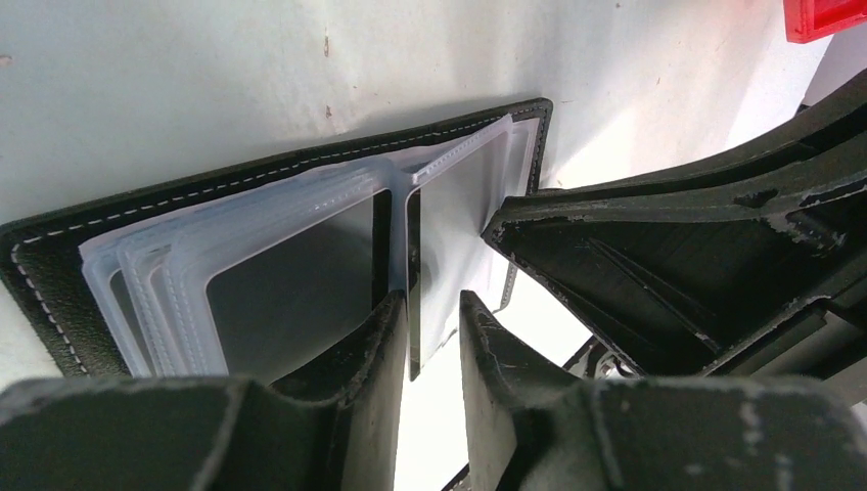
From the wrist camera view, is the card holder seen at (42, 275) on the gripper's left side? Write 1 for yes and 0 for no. 1
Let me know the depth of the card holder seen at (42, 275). 7.9 centimeters
